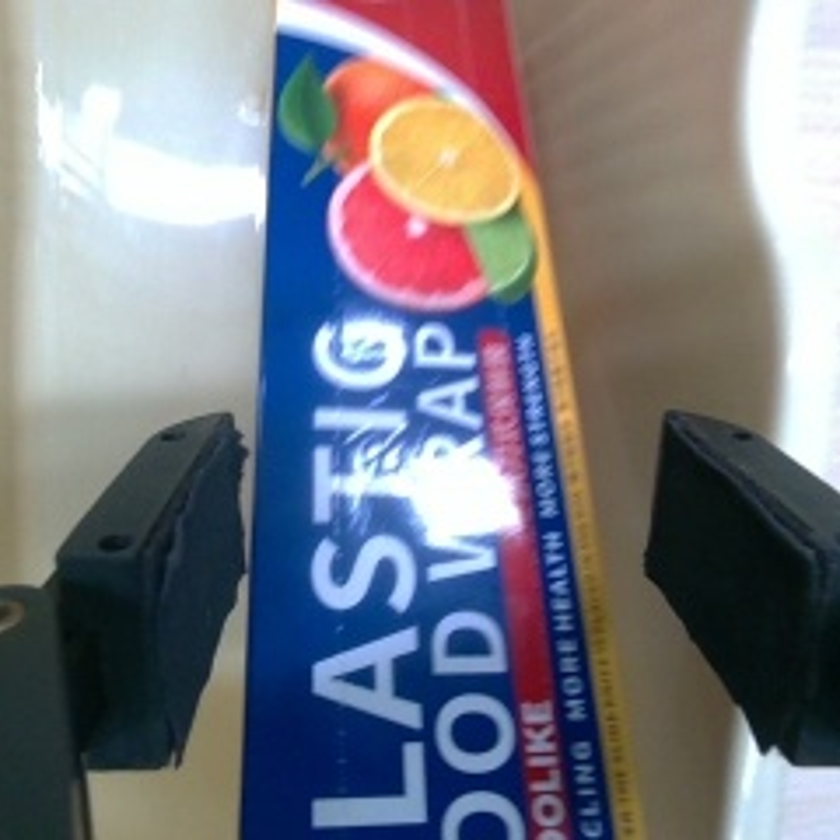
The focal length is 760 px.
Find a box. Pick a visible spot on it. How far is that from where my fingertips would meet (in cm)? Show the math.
Where the fingertips would meet: at (439, 470), depth ≈ 11.4 cm
Box: at (421, 526), depth ≈ 11.7 cm
Ahead = object depth - fingertip depth = 11.7 - 11.4 = 0.3 cm
Right of the fingertips ≈ -0.2 cm
Down from the fingertips ≈ 0.9 cm
Distance = sqrt(ahead^2 + right^2 + down^2) = sqrt(0.3^2 + (-0.2)^2 + 0.9^2) = 1.0 cm
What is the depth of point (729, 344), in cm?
11.5
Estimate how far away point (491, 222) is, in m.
0.139
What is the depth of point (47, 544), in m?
0.240
